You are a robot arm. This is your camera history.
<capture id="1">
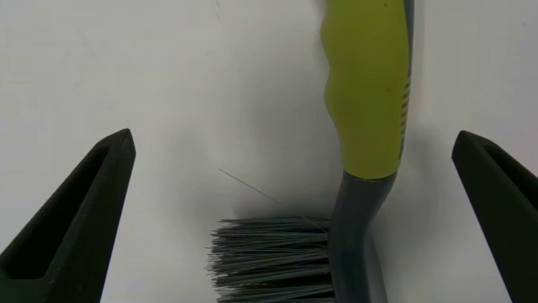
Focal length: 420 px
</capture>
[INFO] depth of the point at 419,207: 19 centimetres
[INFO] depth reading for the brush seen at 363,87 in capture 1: 13 centimetres
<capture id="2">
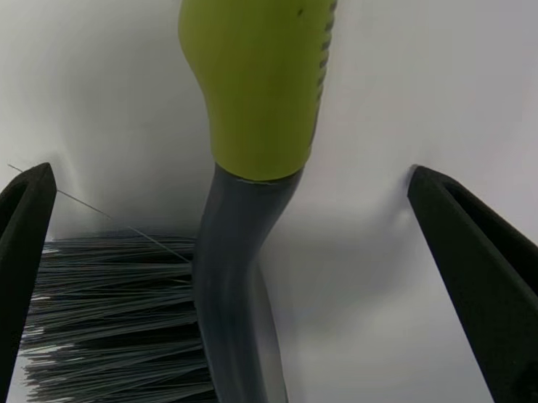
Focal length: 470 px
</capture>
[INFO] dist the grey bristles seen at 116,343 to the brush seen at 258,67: 9 centimetres
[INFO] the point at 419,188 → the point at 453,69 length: 3 centimetres
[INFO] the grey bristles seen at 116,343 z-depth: 13 centimetres
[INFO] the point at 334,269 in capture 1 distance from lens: 17 centimetres
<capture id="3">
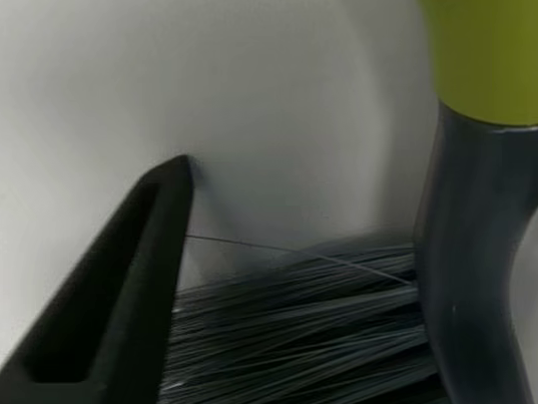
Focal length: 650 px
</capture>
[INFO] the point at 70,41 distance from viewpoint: 11 centimetres
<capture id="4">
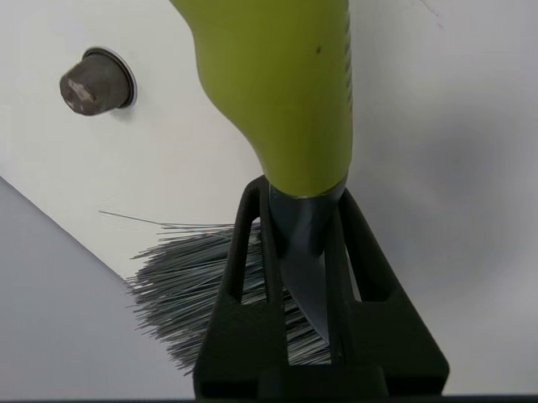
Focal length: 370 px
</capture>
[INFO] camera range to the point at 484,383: 26 centimetres
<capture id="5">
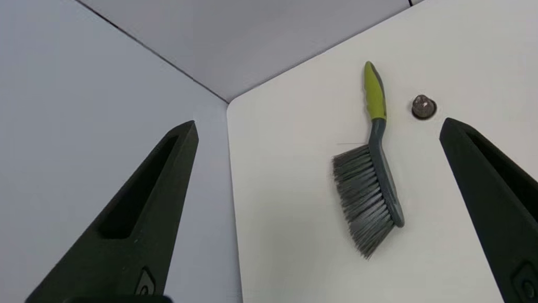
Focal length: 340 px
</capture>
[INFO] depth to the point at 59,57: 46 centimetres
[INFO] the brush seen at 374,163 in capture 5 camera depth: 46 centimetres
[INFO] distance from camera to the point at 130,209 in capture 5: 9 centimetres
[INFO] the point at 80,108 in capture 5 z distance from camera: 45 centimetres
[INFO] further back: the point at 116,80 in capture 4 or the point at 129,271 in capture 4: The point at 129,271 in capture 4
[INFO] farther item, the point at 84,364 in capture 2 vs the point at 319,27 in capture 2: The point at 84,364 in capture 2
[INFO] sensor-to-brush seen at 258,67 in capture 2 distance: 8 centimetres
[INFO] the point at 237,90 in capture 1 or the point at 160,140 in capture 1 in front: The point at 237,90 in capture 1
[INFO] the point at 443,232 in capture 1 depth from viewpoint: 19 centimetres
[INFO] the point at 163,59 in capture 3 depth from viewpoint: 11 centimetres
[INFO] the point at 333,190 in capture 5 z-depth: 52 centimetres
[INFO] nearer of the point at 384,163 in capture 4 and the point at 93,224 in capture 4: The point at 384,163 in capture 4
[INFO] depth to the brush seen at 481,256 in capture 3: 9 centimetres
